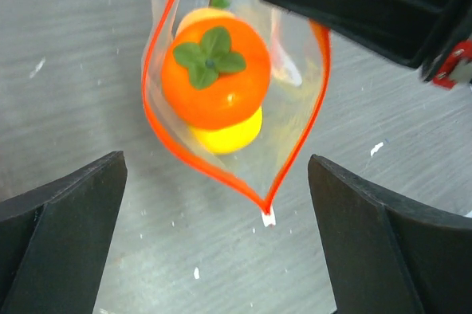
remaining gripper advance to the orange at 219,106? 6cm along the approach axis.
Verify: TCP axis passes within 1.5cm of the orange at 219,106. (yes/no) No.
